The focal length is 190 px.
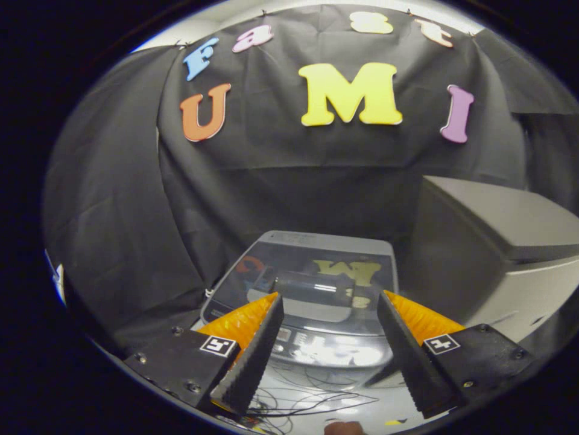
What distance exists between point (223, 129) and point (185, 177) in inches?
9.00

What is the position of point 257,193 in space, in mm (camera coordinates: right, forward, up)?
(-91, 529, 76)

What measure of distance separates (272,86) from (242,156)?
236mm

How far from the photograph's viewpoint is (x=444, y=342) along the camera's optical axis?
47 millimetres

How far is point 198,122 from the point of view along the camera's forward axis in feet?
1.608

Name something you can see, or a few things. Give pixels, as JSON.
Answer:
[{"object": "washing machine", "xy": [309, 302]}]

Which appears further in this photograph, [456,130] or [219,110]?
[219,110]

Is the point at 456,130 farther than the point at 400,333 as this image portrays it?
Yes

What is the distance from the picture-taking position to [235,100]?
436 mm

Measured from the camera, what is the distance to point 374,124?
37.5 centimetres

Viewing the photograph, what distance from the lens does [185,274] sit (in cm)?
74.8

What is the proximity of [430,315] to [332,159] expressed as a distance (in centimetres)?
42.6

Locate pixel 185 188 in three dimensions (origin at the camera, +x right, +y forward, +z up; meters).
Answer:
(-0.367, 0.595, 0.113)

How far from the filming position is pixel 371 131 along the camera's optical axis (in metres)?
0.384

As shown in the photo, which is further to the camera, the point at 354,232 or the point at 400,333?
the point at 354,232

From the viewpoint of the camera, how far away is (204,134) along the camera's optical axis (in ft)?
1.650

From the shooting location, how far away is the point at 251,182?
52.2 centimetres

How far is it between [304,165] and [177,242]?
0.625 meters
